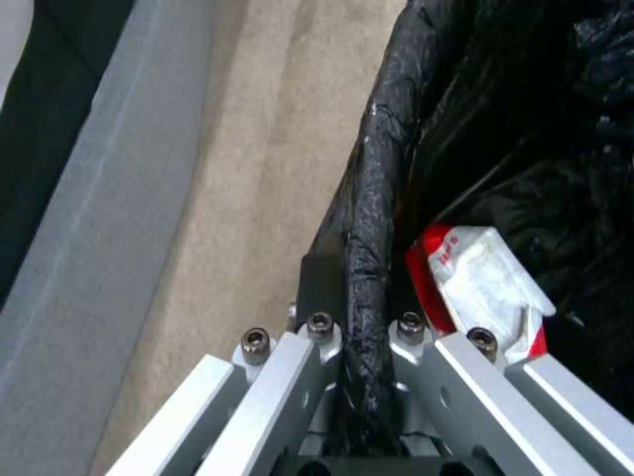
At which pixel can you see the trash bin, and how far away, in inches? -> (376, 198), 4 inches
